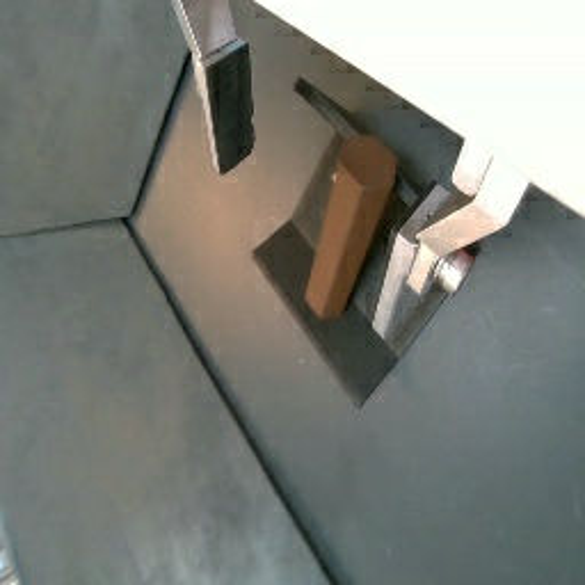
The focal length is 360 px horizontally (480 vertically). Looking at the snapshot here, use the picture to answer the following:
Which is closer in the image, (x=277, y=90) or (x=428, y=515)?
(x=428, y=515)

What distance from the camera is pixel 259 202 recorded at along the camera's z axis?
1.042ft

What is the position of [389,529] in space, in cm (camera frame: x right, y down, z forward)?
(8.0, 13.8, 27.5)

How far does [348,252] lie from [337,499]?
17.3 cm

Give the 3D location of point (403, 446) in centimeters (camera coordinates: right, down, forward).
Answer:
(8.7, 8.6, 26.4)

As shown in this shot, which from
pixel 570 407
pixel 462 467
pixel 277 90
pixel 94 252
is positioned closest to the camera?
pixel 570 407

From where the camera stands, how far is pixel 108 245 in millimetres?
410

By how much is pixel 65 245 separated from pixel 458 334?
415 millimetres

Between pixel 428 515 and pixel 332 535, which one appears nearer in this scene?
pixel 428 515

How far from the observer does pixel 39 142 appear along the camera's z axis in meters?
0.374

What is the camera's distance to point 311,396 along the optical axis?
0.304 m

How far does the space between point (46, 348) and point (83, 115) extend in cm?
18.5

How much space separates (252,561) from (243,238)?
0.211 m

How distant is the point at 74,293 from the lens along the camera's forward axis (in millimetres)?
389

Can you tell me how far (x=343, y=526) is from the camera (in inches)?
11.69

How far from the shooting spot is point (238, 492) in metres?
0.320

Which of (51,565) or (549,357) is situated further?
(51,565)

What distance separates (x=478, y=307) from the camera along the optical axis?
0.230 metres

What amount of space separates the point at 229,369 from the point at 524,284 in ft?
0.824

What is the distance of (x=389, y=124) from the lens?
252 millimetres

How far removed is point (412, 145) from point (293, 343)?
0.151 metres

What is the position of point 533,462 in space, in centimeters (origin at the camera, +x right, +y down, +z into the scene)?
(15.4, 8.0, 22.0)

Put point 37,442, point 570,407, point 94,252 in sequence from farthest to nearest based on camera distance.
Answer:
point 94,252 > point 37,442 > point 570,407
